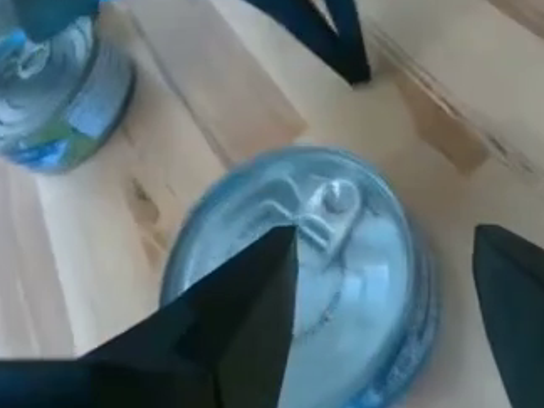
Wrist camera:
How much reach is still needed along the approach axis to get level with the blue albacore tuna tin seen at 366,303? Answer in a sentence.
For the fingertips to be even with the blue albacore tuna tin seen at 366,303, the arm must advance 0.029 m.
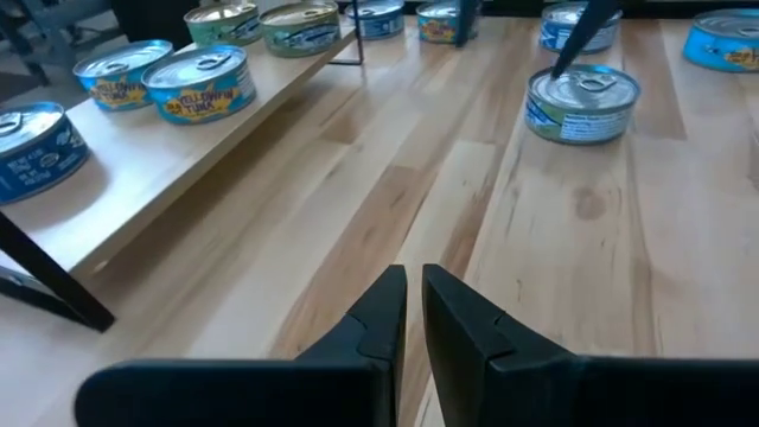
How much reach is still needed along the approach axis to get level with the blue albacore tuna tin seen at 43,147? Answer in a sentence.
For the fingertips to be even with the blue albacore tuna tin seen at 43,147, the arm must advance 0.158 m.
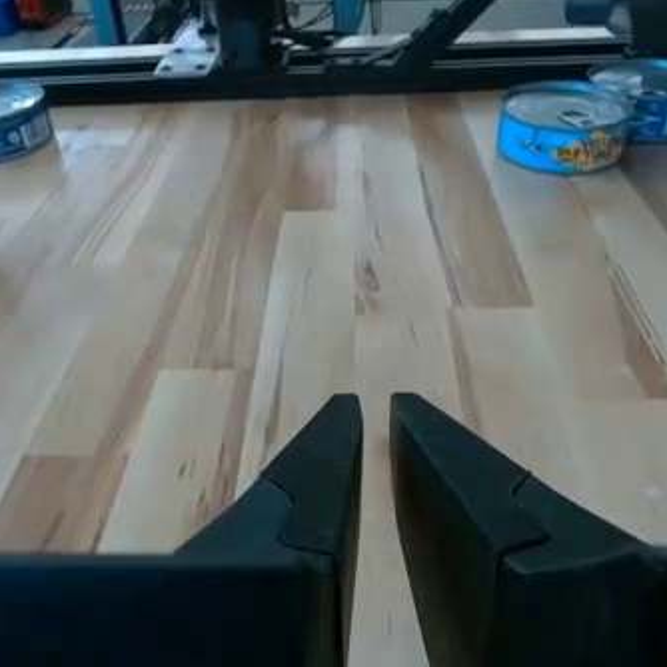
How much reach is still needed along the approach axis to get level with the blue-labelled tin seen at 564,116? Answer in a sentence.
For the fingertips to be even with the blue-labelled tin seen at 564,116, the arm must advance 0.342 m.
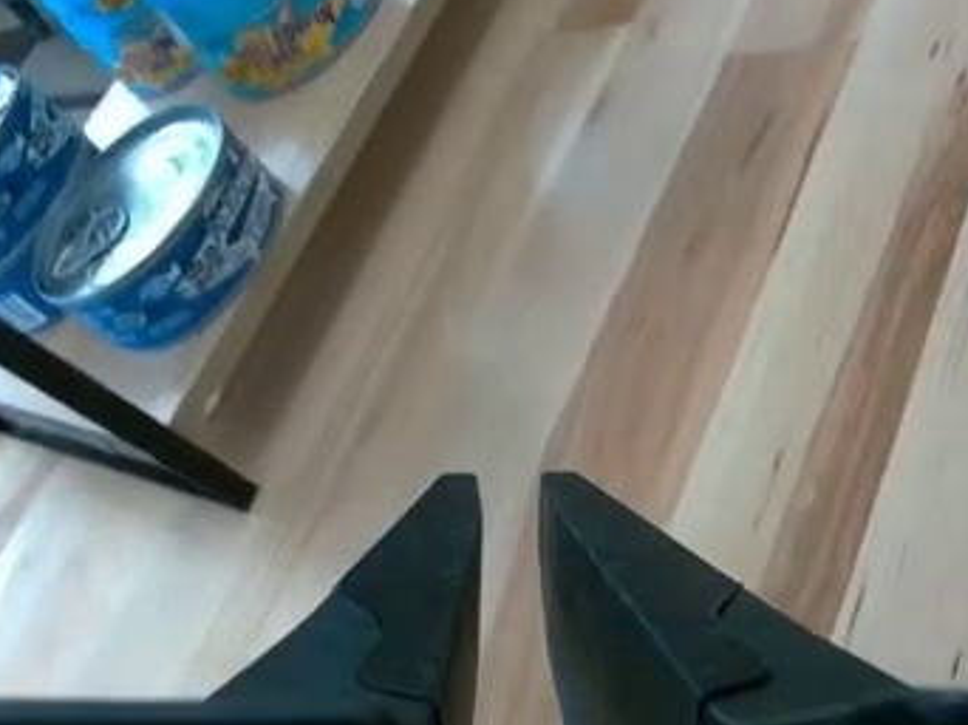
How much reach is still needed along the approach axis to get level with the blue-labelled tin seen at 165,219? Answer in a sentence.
For the fingertips to be even with the blue-labelled tin seen at 165,219, the arm must advance 0.190 m.
